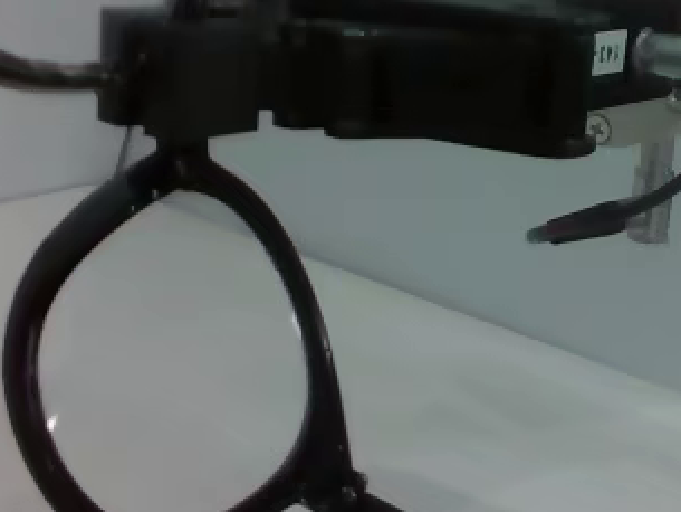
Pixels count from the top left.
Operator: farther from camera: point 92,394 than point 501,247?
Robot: No
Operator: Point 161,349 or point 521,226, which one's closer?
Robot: Point 161,349 is closer.
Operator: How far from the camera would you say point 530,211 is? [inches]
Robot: Roughly 31.3 in from the viewpoint.
